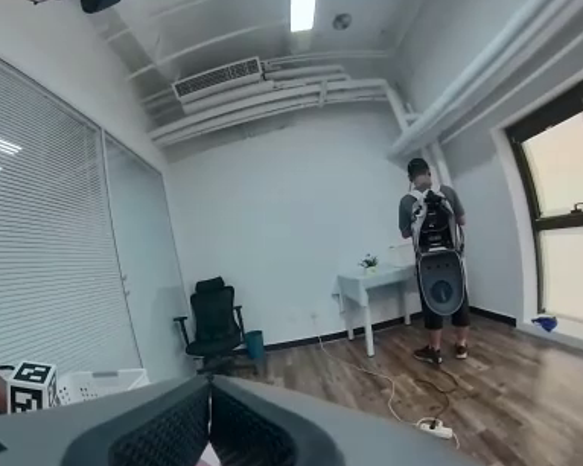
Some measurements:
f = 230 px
closer to camera (the office chair at <218, 315> vs point <98, 259>) - point <98, 259>
the white desk at <372, 276> camera depth - 2.13 metres
viewer distance to point <356, 360> - 2.07 metres
measured depth of point <282, 142> - 2.85 metres
point <197, 265> camera distance - 2.52 metres
the office chair at <218, 315> distance from point <122, 355> - 1.28 metres
